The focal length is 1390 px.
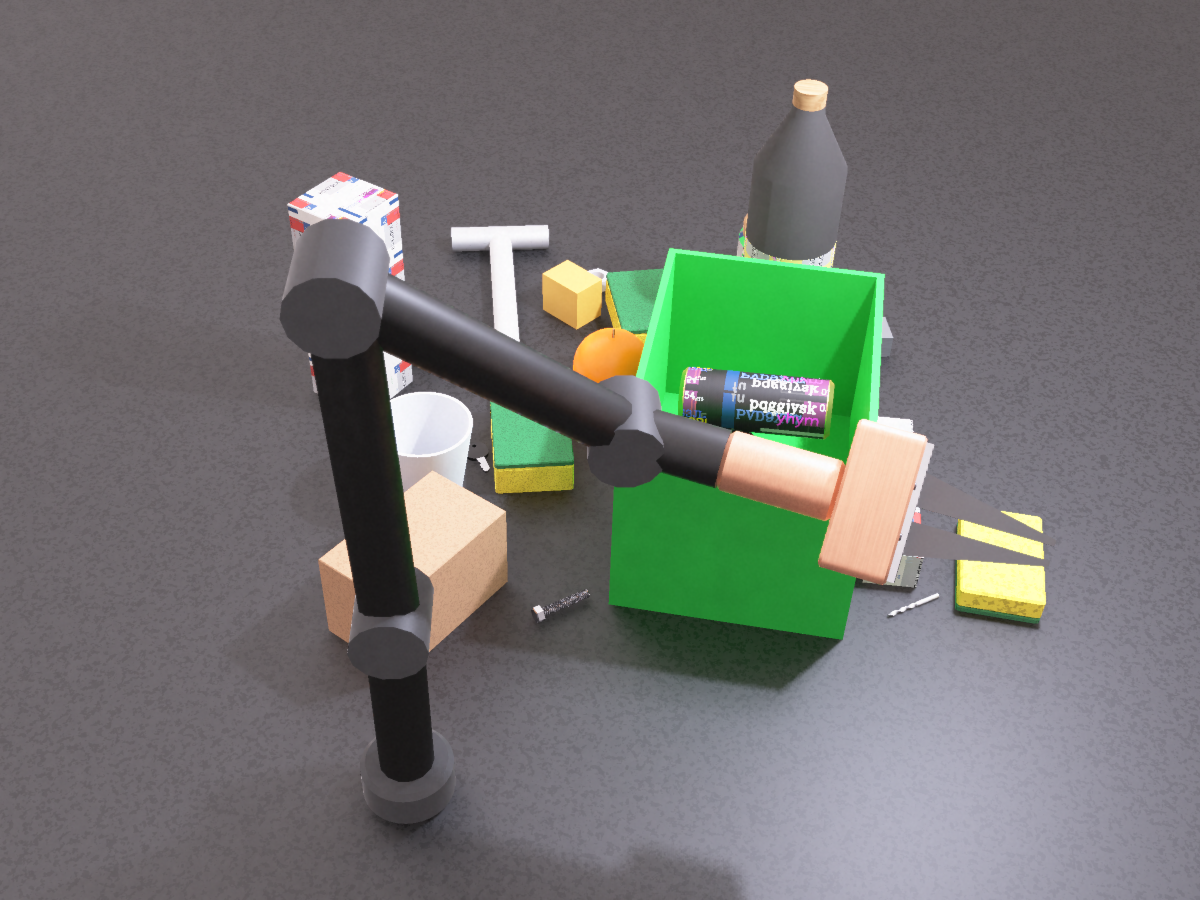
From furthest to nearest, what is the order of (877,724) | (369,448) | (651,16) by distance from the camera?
(651,16), (877,724), (369,448)

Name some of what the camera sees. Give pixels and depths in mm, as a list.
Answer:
- bolt [558, 605]: 1177 mm
- sponge [528, 454]: 1277 mm

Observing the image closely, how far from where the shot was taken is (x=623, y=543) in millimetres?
1140

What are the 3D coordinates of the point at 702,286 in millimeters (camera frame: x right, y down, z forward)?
(97, -155, 1315)

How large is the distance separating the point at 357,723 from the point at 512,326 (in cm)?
50.6

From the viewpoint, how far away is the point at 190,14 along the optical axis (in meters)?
2.05

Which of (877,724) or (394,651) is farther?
(877,724)

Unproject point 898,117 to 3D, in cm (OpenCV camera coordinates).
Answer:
(40.1, -44.7, 186.6)

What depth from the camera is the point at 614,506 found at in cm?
111.4

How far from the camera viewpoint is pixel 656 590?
116.9cm

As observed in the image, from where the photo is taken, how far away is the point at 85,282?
1529 millimetres

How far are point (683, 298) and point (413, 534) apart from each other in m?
0.37

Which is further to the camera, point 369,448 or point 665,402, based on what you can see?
point 665,402

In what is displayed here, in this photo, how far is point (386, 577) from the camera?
2.845 ft

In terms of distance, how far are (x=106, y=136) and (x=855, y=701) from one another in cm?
122.0

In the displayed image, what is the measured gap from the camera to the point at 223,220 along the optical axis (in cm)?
163.1

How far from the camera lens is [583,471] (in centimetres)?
131.7

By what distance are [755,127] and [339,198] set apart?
75.1cm
